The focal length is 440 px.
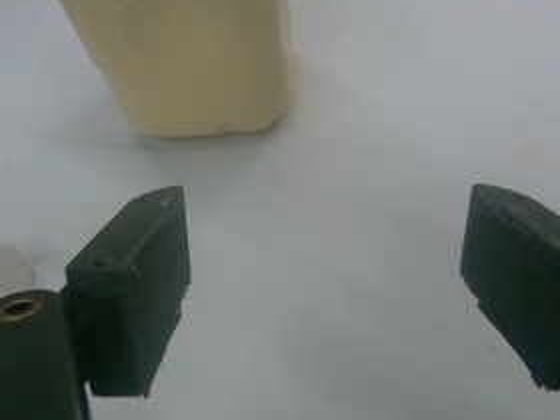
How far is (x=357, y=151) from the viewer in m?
0.203

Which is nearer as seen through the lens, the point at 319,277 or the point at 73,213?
the point at 319,277

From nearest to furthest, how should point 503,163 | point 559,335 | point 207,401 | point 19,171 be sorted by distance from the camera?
point 559,335 < point 207,401 < point 503,163 < point 19,171

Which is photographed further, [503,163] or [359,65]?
[359,65]

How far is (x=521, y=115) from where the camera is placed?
20.5 centimetres

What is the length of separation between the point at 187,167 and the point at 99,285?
14.4 cm

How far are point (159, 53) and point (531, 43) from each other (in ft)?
0.649

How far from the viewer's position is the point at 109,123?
233 millimetres

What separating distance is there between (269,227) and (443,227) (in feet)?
0.236

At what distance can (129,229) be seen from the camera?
83mm

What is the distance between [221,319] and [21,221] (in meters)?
0.109

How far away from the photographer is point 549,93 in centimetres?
21.2

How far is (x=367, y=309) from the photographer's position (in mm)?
159

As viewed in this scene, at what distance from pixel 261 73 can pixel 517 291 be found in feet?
0.445

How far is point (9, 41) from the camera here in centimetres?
28.8

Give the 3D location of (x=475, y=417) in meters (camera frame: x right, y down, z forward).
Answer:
(0.062, 0.066, 0.135)

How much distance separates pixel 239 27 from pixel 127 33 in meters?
0.041

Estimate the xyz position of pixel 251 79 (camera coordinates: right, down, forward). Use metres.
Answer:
(-0.012, -0.055, 0.184)

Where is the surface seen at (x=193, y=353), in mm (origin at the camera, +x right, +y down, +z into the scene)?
(-31, 52, 158)

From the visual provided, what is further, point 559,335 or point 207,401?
point 207,401

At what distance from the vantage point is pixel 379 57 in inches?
9.46

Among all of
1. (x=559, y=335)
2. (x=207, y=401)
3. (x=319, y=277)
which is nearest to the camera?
(x=559, y=335)

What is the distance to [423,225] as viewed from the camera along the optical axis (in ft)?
0.582
